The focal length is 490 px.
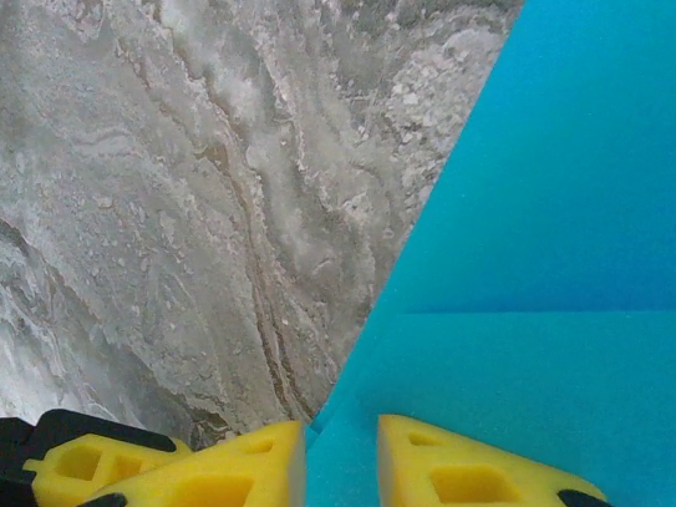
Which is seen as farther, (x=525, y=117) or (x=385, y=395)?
(x=385, y=395)

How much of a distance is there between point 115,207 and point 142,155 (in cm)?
2.8

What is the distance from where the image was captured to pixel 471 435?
80 millimetres

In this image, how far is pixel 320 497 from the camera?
108mm

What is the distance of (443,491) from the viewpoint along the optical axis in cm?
7.2

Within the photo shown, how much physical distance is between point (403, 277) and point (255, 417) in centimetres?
7.2

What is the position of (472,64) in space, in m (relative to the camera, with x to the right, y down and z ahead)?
(0.024, -0.034, 0.086)

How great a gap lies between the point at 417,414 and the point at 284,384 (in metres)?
0.05

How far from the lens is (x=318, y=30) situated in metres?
0.11

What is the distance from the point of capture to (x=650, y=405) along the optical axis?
62mm

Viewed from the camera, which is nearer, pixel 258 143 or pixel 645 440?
pixel 645 440

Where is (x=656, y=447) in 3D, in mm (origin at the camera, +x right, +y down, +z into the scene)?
(41, 25, 62)

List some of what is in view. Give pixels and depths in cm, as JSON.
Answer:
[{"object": "paper", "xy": [559, 268], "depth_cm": 6.8}]

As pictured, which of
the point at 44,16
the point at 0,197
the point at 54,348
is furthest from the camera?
the point at 0,197

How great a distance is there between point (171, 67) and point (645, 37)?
124mm

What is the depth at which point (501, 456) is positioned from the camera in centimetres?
7.2

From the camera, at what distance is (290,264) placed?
0.396 feet

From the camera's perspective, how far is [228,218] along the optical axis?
0.439 feet
